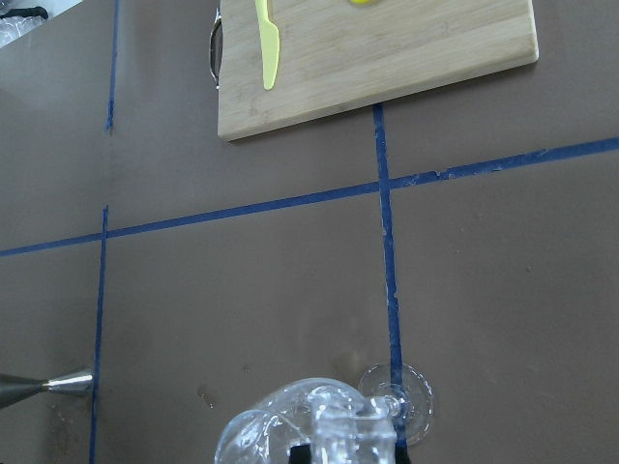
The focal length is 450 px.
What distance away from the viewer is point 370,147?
1.427 ft

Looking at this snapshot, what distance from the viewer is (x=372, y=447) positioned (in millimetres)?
153

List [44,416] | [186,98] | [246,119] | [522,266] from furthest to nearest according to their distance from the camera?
[44,416] → [186,98] → [246,119] → [522,266]

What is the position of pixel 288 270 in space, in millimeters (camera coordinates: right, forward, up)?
(-23, 459, -41)

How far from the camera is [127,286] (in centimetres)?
57.4

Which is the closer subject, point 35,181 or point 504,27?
point 504,27

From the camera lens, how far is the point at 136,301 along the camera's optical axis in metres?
0.56

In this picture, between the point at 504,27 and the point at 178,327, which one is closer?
the point at 504,27

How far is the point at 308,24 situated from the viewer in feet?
1.56

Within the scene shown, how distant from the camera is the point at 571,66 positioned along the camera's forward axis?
35.9 cm

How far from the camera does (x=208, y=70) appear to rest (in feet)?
1.84

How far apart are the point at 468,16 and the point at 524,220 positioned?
18.5cm

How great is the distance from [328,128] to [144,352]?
1.129 feet

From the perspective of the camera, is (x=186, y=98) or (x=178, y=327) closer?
(x=178, y=327)

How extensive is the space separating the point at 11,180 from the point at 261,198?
52.7cm

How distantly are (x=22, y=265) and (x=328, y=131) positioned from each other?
1.794ft

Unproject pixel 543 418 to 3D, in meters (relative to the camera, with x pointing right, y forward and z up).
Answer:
(0.173, 0.332, -0.140)

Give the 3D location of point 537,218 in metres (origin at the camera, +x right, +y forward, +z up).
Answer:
(0.180, 0.355, 0.009)

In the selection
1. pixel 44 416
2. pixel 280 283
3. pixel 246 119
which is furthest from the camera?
pixel 44 416

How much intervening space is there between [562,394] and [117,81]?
2.164ft

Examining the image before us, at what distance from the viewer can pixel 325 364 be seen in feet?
1.39

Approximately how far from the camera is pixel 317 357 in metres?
0.43

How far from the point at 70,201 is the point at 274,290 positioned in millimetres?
390
